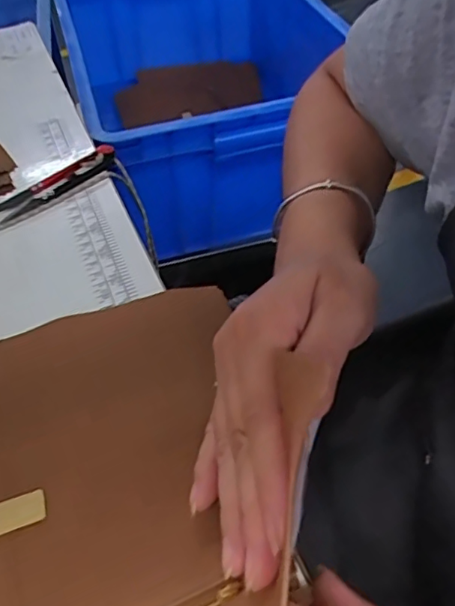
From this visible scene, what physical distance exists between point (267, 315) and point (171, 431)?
8.3cm

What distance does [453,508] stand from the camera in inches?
14.64

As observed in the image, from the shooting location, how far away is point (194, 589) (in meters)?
0.23

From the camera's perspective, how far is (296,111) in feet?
1.36

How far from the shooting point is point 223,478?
24.0 centimetres

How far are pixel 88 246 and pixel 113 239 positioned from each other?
1.7 cm

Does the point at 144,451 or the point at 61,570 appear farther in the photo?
the point at 144,451

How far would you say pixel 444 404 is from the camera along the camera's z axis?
0.42 metres

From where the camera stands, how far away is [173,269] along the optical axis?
73.9 centimetres

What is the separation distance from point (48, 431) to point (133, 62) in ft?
2.87

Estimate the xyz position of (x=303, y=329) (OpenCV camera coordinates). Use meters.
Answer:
(0.032, 0.011, 0.240)

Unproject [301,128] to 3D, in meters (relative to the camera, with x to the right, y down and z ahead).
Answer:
(0.052, -0.122, 0.395)

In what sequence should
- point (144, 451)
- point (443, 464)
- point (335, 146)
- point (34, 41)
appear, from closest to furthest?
point (144, 451)
point (335, 146)
point (443, 464)
point (34, 41)

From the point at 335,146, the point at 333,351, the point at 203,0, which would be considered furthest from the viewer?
the point at 203,0

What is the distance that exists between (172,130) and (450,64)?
1.095 ft

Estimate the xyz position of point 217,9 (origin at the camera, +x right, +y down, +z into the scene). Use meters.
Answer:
(-0.018, -0.501, 0.952)

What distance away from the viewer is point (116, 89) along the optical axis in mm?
1000

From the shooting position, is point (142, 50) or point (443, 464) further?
point (142, 50)

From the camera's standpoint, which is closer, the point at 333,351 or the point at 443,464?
the point at 333,351

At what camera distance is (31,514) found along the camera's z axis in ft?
0.83

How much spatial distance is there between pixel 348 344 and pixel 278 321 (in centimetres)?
3.2

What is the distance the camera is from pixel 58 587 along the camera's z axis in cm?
23.4

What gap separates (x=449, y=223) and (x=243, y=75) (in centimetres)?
80.9
